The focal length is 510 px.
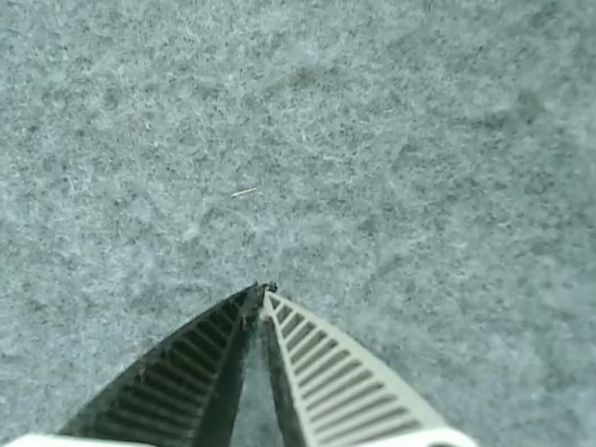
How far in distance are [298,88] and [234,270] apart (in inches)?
2.14

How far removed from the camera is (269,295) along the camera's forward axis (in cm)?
12.6

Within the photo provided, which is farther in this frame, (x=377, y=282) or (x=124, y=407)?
(x=377, y=282)

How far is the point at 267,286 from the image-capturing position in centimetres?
13.7

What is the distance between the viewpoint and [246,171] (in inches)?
5.61

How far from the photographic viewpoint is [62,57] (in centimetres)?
15.4

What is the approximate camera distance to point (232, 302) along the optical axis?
0.401 ft

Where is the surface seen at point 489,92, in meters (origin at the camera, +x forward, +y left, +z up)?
(0.137, -0.051, 0.035)

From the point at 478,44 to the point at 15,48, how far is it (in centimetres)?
13.9

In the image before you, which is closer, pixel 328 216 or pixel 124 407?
pixel 124 407

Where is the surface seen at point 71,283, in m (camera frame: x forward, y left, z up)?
(0.145, 0.066, -0.018)

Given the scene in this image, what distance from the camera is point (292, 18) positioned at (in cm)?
14.6

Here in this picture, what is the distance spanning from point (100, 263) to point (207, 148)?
1.79 inches

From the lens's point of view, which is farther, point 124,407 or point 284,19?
point 284,19

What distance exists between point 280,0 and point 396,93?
4.4 centimetres

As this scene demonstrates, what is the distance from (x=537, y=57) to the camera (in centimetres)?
13.6

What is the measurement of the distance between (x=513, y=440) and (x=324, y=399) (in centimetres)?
6.4

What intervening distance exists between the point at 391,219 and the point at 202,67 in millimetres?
70

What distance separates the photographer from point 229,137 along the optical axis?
5.67 inches

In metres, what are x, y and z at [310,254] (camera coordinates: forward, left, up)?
(0.138, -0.003, -0.008)

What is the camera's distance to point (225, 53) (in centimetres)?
14.7
